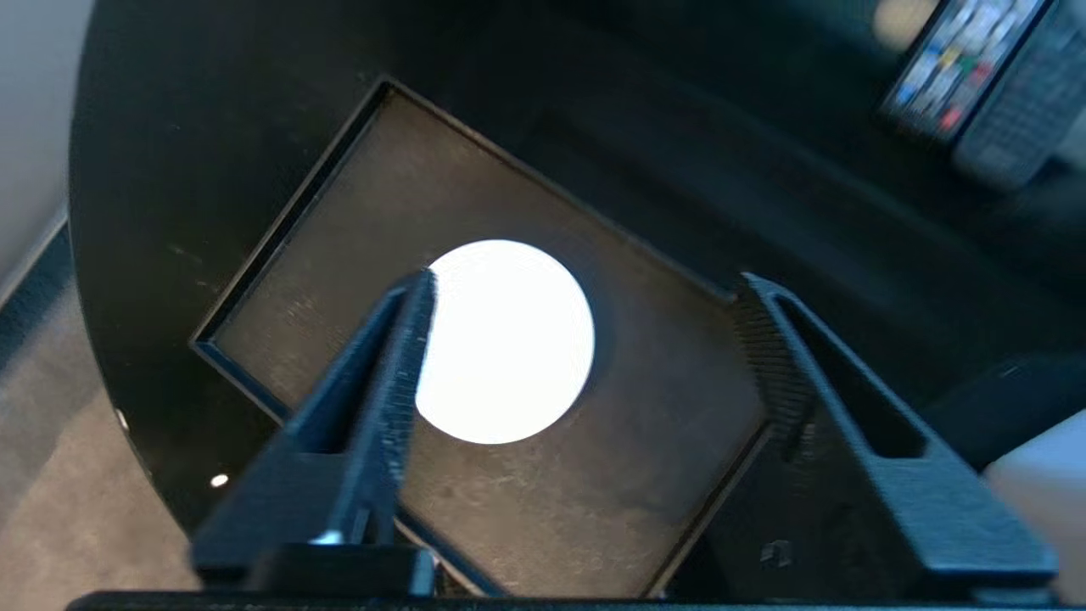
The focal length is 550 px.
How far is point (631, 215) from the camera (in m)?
0.383
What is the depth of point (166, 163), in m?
0.451
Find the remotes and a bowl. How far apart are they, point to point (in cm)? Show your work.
Remotes: at (984, 75), depth ≈ 34.4 cm
Bowl: at (505, 339), depth ≈ 35.7 cm
Difference across the image ≈ 34.7 cm
Depth difference = 35.7 - 34.4 = 1.3 cm
Distance = √(difference across the image² + depth difference²) = √(34.7² + 1.3²) = 34.7 cm
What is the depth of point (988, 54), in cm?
34.5
